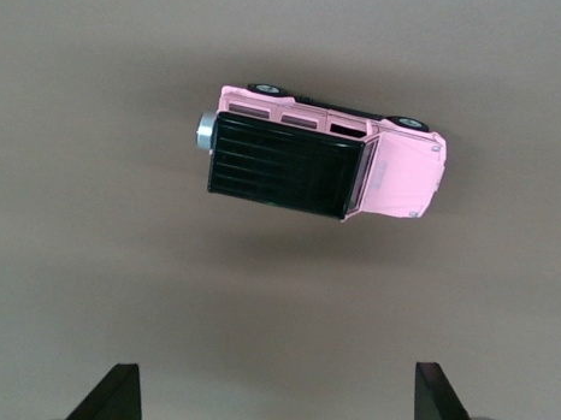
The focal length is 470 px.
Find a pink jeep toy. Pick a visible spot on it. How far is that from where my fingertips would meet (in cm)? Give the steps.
Where the fingertips would meet: pixel (279, 370), depth ≈ 16.4 cm
Pink jeep toy: pixel (300, 153), depth ≈ 22.5 cm
Forward = object depth − fingertip depth = 22.5 − 16.4 = 6.1 cm
Right of the fingertips ≈ 0.7 cm
Down from the fingertips ≈ -8.2 cm
Total distance = √(forward² + right² + down²) = √(6.1² + 0.7² + (-8.2)²) = 10.2 cm
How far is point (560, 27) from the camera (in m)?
0.236
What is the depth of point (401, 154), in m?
0.243
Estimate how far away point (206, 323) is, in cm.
32.3
